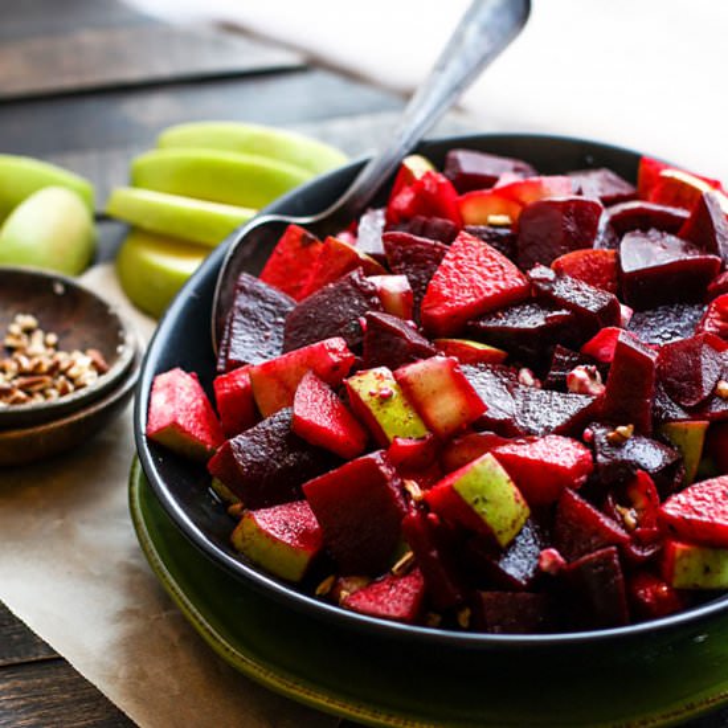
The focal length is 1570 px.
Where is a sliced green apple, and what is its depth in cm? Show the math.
Position in the image: (176, 215)
Opposite edges: (106, 203), (246, 221)
Size in pixels = sqrt((246 - 106)^2 + (221 - 203)^2) = 141 px
Actual size ≈ 5.0 cm
Depth = focal length * actual size / size in pixels = 1570 * 5.0 / 141 = 55.7 cm
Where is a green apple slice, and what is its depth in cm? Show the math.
Position in the image: (256, 143)
Opposite edges: (164, 130), (346, 156)
Size in pixels = sqrt((346 - 164)^2 + (156 - 130)^2) = 184 px
Actual size ≈ 7.1 cm
Depth = focal length * actual size / size in pixels = 1570 * 7.1 / 184 = 60.6 cm
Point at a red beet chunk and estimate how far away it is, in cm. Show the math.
Position in the image: (268, 462)
Opposite edges: (211, 473), (327, 453)
Size in pixels = sqrt((327 - 211)^2 + (473 - 453)^2) = 118 px
Actual size ≈ 3.2 cm
Depth = focal length * actual size / size in pixels = 1570 * 3.2 / 118 = 42.6 cm
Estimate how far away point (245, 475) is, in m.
0.421
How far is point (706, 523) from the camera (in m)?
0.392
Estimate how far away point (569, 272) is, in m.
0.446
